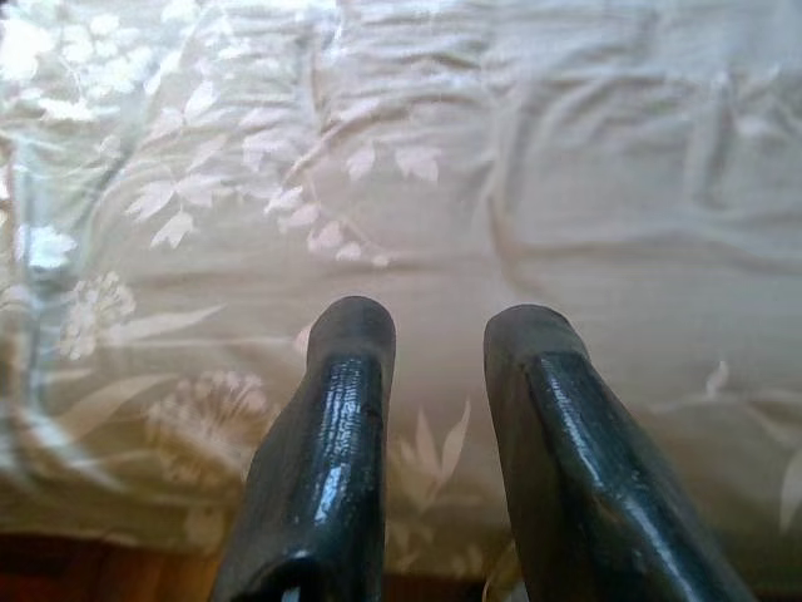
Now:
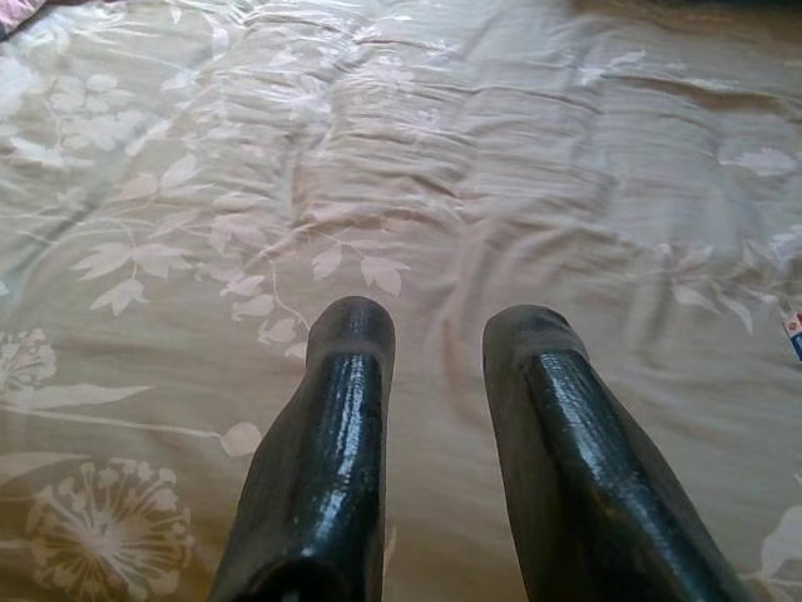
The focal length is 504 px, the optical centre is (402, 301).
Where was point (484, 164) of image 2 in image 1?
[507, 27]
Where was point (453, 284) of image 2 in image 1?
[491, 160]
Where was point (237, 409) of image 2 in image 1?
[302, 314]
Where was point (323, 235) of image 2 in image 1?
[353, 135]
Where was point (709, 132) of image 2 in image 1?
out of view
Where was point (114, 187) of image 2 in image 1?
[144, 128]
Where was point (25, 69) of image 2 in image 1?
[31, 27]
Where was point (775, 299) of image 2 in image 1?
out of view
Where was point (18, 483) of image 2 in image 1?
[130, 404]
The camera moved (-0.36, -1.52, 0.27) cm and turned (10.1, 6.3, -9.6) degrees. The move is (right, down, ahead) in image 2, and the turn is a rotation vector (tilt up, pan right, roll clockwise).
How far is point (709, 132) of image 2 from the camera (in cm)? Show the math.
Same point in image 1: out of view, so can't triangulate
Estimated depth ≈ 56.1 cm
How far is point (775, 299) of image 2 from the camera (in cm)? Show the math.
Same point in image 1: out of view, so can't triangulate
Estimated depth ≈ 39.2 cm
